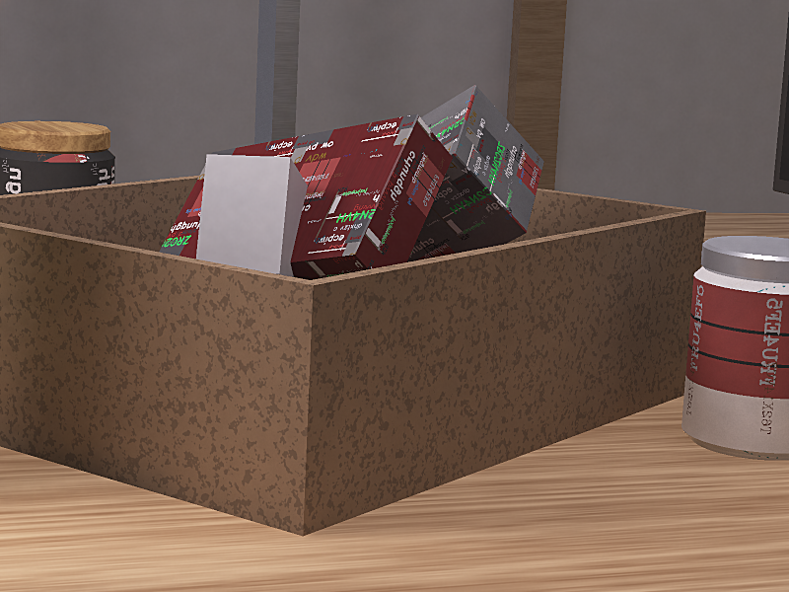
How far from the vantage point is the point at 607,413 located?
3.432 feet

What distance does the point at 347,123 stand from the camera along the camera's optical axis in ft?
12.431

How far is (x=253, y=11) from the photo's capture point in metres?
3.706

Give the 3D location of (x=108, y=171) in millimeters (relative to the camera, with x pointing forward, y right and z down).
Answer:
(1219, -200, -87)

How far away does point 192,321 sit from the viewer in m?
0.843

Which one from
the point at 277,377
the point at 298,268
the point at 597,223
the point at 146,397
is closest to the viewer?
the point at 277,377

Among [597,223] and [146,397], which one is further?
[597,223]

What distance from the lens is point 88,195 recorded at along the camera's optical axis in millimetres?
1074

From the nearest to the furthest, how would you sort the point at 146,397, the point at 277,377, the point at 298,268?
the point at 277,377
the point at 146,397
the point at 298,268

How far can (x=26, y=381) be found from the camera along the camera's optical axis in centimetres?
92.0

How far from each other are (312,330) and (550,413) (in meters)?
0.235

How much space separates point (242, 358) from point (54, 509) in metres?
0.118

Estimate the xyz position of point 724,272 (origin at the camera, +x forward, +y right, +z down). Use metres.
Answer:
(0.979, 0.186, -0.013)

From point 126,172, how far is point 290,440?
117.11 inches

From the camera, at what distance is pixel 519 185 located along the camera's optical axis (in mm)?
1050

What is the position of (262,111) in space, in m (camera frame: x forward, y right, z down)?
(2.942, -0.223, -0.311)

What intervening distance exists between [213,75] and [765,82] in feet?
4.094

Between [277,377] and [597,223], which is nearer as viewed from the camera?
[277,377]

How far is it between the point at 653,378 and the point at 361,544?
33.6cm

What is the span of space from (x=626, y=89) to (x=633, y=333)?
2.893m

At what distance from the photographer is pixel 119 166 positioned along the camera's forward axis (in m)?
3.719

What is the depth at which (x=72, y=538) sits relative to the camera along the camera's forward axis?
80.0cm
